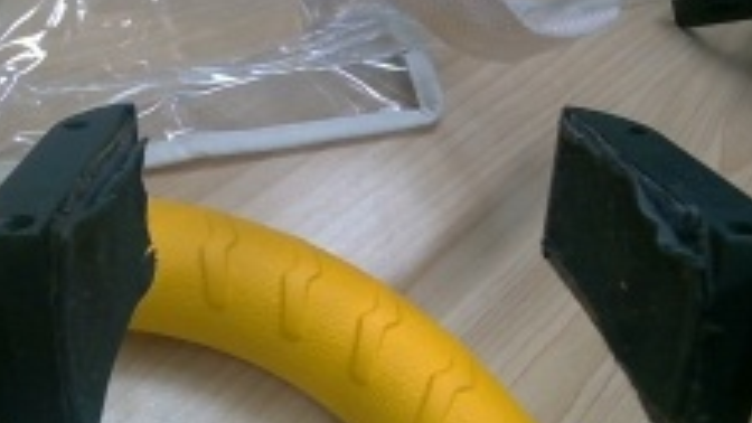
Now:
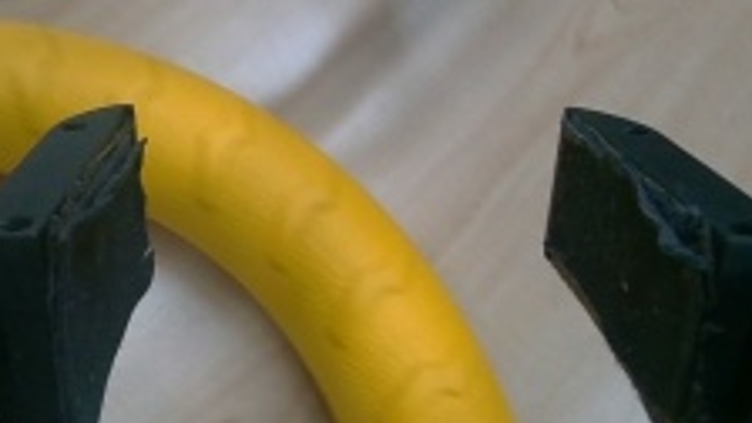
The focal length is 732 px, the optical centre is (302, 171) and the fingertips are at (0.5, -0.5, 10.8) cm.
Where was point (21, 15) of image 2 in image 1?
[175, 192]
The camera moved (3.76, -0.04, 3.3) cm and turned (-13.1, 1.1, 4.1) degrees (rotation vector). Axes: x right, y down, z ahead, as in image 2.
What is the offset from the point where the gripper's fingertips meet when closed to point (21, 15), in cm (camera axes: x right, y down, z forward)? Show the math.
Match in image 1: (175, 192)
Lens distortion: small
Without the rotation = (175, 192) rotated by (13.1, -1.1, -4.1) degrees = (154, 32)
Parallax in x = 154 − 21 = 133 px
Pixels from centre = 154 − 302 = -148 px
Depth = (focal length × move right − pixels from centre × move ahead) ÷ parallax = (732 × 3.76 − (-148) × 3.3) ÷ 133 = (2752.32 − (-488.4)) ÷ 133 = 3240.72 ÷ 133 = 24.4 cm
Right of the camera = (x − centre x) × depth ÷ focal length = (21 − 302) × 24.4 ÷ 732 = -9.4 cm
Down from the camera = (y − centre y) × depth ÷ focal length = (15 − 171) × 24.4 ÷ 732 = -5.2 cm
From the fingertips = (right, down, depth) − fingertips = (-9.4, -5.2, 24.4) − (0.5, -0.5, 10.8) = (-9.9, -4.7, 13.6) cm
Between the fingers? no
